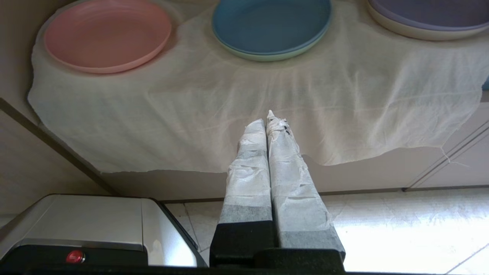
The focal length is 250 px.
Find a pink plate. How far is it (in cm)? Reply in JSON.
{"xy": [107, 35], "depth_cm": 43.3}
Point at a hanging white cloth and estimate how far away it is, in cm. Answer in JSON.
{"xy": [267, 99], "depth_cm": 38.5}
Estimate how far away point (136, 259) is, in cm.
44.6
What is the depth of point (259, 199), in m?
0.08
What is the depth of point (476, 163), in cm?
59.9
